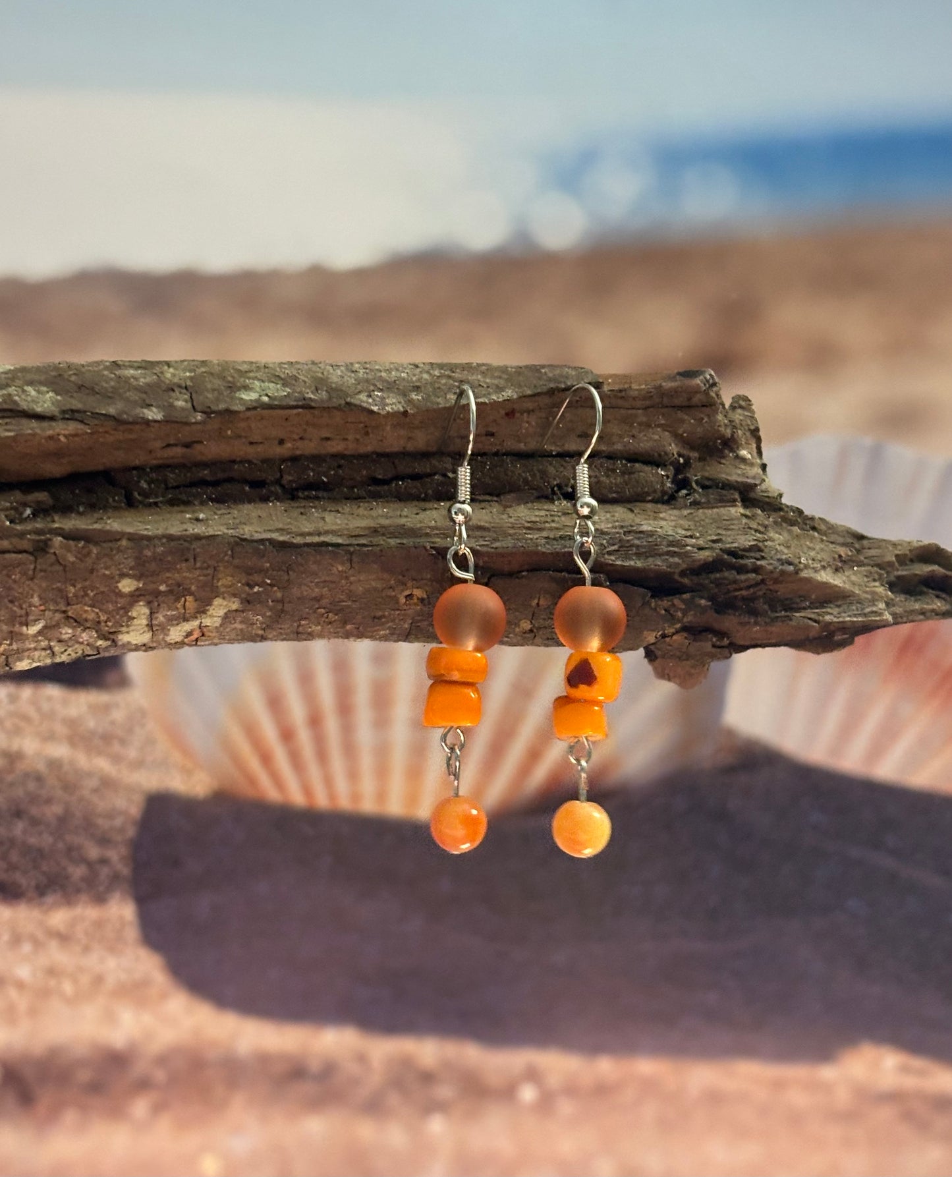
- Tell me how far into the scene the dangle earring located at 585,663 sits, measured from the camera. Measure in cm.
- Approximately 22.6 centimetres
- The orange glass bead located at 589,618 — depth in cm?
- Approximately 22.0 centimetres
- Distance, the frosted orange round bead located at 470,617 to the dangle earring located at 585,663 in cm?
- Approximately 1.9 centimetres
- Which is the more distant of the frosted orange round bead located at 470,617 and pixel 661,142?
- Pixel 661,142
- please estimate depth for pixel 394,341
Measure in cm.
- Approximately 33.1 centimetres
